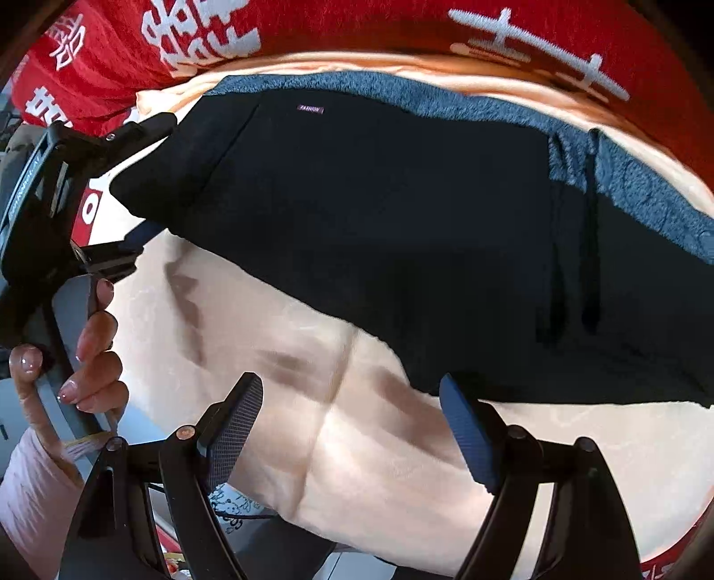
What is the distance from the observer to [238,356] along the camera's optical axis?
204 mm

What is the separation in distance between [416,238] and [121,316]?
0.339 m

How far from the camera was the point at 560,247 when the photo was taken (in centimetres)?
12.0

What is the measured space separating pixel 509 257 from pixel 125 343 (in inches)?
15.31

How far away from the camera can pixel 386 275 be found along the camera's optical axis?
0.525 ft

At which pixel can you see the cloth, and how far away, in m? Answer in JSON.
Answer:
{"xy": [379, 468], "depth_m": 0.175}

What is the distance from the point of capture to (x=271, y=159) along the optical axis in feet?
0.568

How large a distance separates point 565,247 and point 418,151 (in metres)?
0.109

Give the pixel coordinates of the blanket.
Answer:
(357, 31)

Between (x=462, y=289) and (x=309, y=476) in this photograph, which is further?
(x=309, y=476)

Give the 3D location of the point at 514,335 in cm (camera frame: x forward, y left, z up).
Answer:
(13.1, -9.0, -1.8)

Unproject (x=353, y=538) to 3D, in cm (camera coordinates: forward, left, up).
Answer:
(19.4, -0.3, -22.9)

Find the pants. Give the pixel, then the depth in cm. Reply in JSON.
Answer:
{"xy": [379, 222], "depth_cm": 16.1}

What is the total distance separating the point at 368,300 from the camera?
0.552 ft

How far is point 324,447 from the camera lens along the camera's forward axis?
197 millimetres

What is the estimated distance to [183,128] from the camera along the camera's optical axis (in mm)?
181

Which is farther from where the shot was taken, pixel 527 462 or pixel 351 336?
pixel 351 336

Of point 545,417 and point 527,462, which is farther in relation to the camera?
point 545,417

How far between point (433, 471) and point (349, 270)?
148mm

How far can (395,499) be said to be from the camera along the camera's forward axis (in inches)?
6.59
